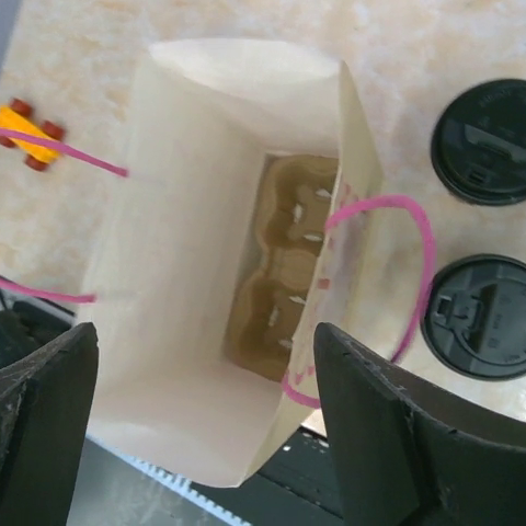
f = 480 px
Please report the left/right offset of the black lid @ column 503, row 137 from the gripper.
right by 7.9 inches
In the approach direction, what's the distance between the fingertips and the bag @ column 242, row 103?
about 7.7 inches
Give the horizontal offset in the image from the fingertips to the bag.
right by 0.8 inches
